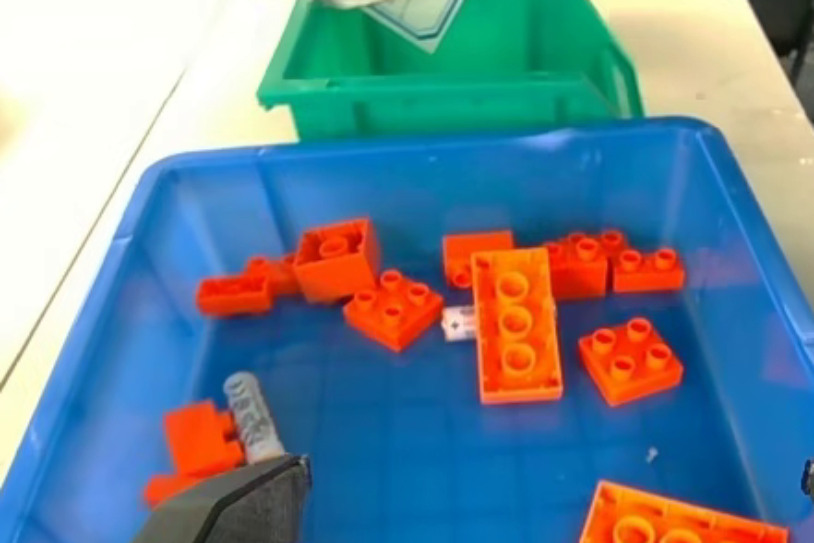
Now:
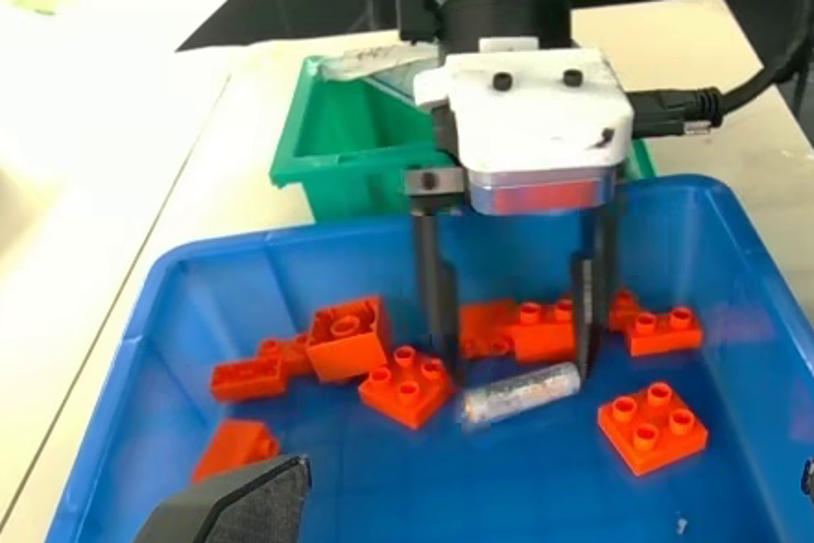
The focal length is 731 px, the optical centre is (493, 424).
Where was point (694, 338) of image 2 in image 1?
[677, 279]
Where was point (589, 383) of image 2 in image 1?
[572, 315]
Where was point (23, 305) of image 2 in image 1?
[6, 214]
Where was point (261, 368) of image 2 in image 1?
[247, 284]
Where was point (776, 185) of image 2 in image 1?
[765, 141]
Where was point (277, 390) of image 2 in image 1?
[263, 307]
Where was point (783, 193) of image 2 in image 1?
[772, 149]
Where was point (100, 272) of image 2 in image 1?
[87, 186]
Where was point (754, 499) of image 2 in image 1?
[722, 431]
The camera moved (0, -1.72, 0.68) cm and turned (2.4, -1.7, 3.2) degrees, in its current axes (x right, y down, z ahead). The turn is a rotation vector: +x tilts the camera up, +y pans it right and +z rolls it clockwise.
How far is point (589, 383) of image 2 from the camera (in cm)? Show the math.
In image 1: (572, 315)
Lens distortion: small
Without the rotation = (572, 315) rotated by (-2.4, 1.7, -3.2) degrees = (588, 341)
Disparity in y = 341 - 383 = -42 px
Pixels from centre = 341 - 424 = -83 px
Depth = (focal length × move down - pixels from centre × move ahead) / disparity = (731 × (-1.72) - (-83) × 0.68) / (-42) = (-1257.32 - (-56.44)) / (-42) = -1200.88 / (-42) = 28.6 cm
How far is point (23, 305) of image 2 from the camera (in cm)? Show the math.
In image 1: (6, 214)
Lens distortion: too large to triangulate
Depth by eye ≈ 37.2 cm
